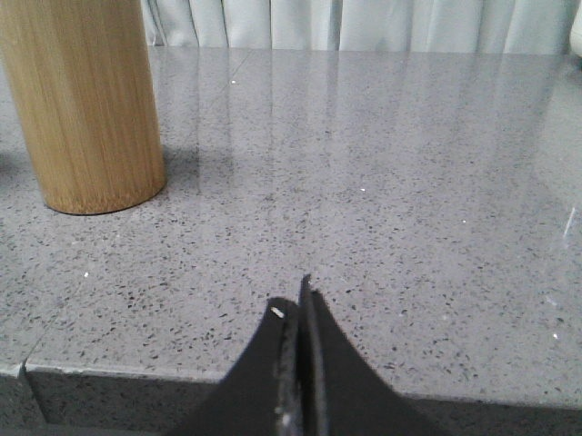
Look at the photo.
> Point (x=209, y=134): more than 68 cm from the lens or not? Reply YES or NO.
NO.
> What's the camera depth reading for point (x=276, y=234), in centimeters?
26.6 cm or so.
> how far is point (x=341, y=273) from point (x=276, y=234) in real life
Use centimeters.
~5.0 cm
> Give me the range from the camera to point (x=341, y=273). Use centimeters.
Estimated at 23.5 cm.
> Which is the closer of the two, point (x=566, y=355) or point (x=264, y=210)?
That would be point (x=566, y=355).
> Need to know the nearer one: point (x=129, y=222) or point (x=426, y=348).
Going with point (x=426, y=348).
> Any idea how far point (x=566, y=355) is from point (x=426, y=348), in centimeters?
About 5.8 cm apart.
